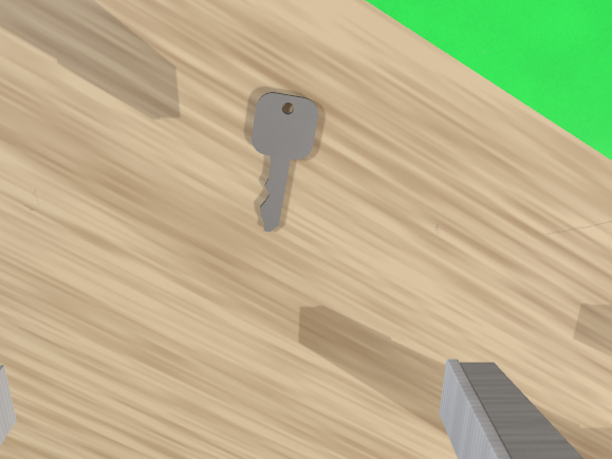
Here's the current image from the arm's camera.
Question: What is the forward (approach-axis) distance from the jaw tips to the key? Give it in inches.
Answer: 3.3

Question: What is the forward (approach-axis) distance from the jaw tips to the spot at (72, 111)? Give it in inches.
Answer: 3.5

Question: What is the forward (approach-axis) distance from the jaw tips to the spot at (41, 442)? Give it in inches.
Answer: 3.4

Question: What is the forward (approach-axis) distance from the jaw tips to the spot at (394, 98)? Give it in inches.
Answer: 3.4

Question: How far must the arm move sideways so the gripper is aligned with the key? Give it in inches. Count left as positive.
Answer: -0.5

